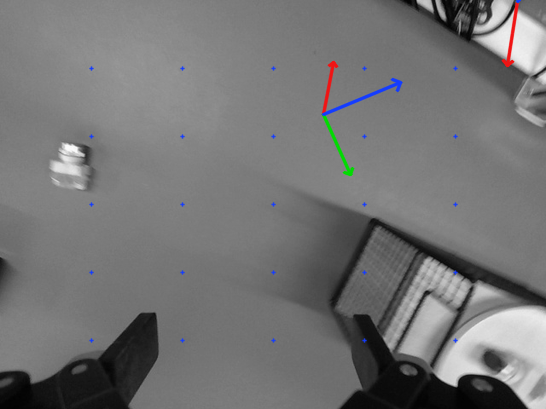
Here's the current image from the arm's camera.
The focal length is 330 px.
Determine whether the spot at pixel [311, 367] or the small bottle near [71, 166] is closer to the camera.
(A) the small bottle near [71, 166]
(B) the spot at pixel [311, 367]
(A)
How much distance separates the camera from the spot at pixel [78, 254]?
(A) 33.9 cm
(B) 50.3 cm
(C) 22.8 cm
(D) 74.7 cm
(B)
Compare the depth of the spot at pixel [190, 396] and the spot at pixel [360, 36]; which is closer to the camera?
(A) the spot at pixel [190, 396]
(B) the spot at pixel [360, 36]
(B)
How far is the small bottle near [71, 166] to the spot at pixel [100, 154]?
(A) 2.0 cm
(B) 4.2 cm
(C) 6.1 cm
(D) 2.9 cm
(B)
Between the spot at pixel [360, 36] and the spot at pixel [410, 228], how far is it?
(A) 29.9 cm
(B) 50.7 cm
(A)
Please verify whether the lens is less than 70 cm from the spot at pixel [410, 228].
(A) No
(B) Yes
(B)
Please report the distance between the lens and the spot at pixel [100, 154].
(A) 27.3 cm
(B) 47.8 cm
(B)
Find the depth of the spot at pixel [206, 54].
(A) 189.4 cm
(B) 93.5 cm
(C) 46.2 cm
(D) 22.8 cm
(C)
